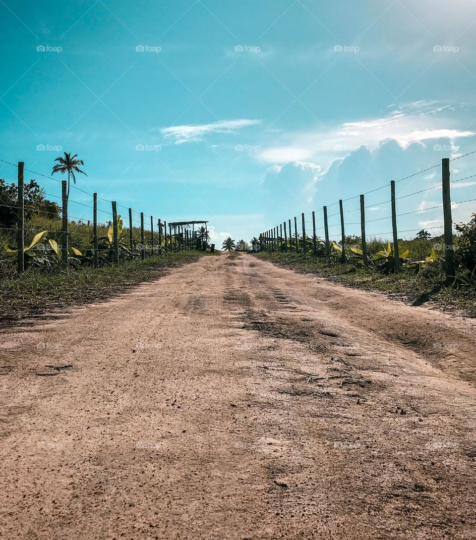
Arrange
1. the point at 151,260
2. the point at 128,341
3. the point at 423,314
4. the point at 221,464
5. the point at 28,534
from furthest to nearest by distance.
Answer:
the point at 151,260
the point at 423,314
the point at 128,341
the point at 221,464
the point at 28,534

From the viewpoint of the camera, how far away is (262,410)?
93.4 inches

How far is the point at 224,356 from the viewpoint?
11.0 ft

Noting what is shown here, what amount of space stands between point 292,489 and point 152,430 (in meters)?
0.80

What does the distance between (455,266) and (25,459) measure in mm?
7396

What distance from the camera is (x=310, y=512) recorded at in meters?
1.54

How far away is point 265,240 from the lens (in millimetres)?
46156

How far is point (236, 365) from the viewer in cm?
313

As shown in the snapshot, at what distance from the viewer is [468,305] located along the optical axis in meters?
5.41

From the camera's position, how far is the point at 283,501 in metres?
1.59

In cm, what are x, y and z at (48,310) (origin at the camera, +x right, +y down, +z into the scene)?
(-247, 53, 559)

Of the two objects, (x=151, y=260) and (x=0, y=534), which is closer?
(x=0, y=534)

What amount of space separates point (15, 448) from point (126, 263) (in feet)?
40.5

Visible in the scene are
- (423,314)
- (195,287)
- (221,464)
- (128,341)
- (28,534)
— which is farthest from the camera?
(195,287)

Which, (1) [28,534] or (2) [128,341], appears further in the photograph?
(2) [128,341]

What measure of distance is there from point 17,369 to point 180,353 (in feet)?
3.88

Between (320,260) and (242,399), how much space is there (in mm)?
14272

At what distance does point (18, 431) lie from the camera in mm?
2125

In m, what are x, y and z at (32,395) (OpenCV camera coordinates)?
(-1.24, 0.76, 2.59)

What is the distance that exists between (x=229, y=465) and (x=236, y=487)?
0.15m

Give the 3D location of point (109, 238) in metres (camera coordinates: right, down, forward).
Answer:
(-4.09, -1.02, 13.66)

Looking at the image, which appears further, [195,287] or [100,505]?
[195,287]

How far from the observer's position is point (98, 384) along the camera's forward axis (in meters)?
2.80
